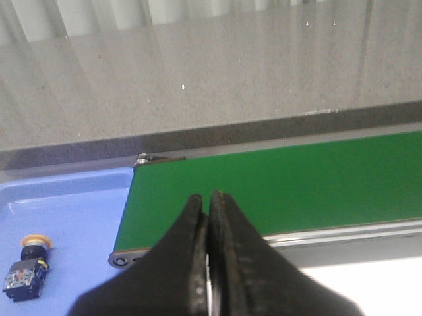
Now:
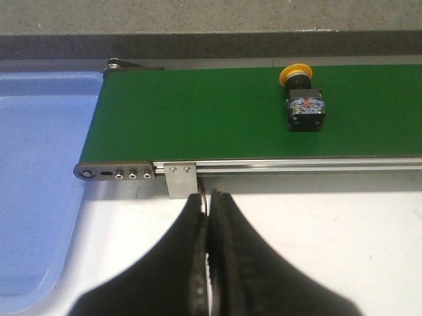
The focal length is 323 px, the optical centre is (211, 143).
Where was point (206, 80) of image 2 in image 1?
[223, 165]
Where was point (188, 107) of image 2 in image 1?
[209, 190]
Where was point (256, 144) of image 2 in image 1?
[275, 219]
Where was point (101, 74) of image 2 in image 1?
[131, 168]
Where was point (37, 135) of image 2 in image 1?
[75, 230]
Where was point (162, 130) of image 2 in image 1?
hidden
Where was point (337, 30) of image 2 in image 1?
[336, 110]
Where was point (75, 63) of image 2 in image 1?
[109, 162]
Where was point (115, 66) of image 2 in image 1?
[143, 160]
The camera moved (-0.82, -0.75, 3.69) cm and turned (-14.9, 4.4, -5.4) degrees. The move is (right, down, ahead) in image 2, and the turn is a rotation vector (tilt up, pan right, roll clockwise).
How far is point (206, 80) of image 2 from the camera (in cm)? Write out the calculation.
Match in image 1: (223, 165)
Lens distortion: small
Corrected for the turn = (223, 165) rotated by (14.9, -4.4, 5.4) degrees = (200, 80)
Disparity in x = 200 - 206 = -6 px, too small to triangulate
Depth ≈ 41.1 cm
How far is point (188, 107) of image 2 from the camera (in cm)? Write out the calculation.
Match in image 1: (209, 190)
Lens distortion: small
Corrected for the turn = (209, 190) rotated by (14.9, -4.4, 5.4) degrees = (184, 104)
Disparity in x = 184 - 188 = -4 px, too small to triangulate
Depth ≈ 38.2 cm
